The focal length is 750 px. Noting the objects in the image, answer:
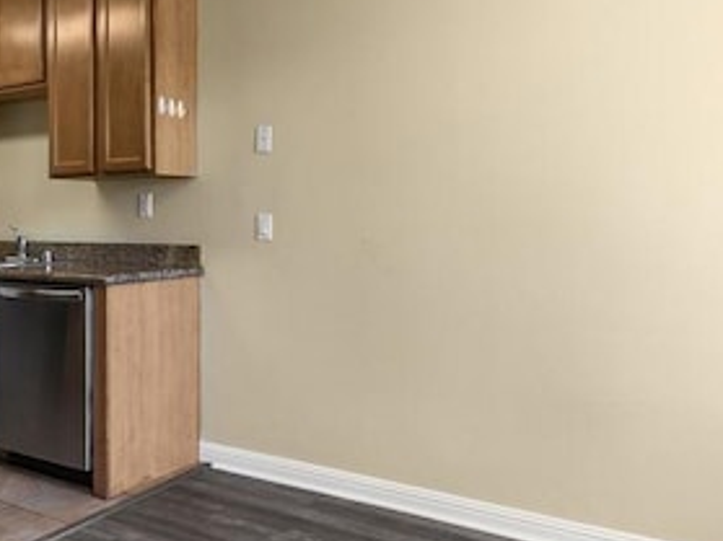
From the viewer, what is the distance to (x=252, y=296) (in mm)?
3442

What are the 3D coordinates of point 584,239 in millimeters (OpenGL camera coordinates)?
(750, 120, -2802)

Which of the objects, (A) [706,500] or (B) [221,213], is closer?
(A) [706,500]

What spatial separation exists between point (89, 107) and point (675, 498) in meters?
2.88

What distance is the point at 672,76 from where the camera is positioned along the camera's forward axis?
2647mm

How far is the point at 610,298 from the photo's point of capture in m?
2.78

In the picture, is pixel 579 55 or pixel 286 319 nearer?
pixel 579 55

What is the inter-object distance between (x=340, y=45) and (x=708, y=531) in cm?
221

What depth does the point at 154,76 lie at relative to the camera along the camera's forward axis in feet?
10.7

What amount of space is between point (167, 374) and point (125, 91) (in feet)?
4.37

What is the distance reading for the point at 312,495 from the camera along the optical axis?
3264 millimetres

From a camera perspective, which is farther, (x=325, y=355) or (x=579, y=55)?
(x=325, y=355)

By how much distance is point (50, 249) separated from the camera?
4019 millimetres

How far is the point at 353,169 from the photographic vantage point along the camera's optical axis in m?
3.19

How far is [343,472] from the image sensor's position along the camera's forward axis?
3.27 m

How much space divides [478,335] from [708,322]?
0.75 meters

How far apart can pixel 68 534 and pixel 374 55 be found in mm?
2232

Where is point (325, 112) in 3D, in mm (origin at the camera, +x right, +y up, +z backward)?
(-177, 694, -3232)

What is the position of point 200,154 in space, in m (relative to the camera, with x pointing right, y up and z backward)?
(-0.80, 0.58, -3.55)

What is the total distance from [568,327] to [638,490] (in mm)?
577

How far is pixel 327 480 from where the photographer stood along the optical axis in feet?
10.8
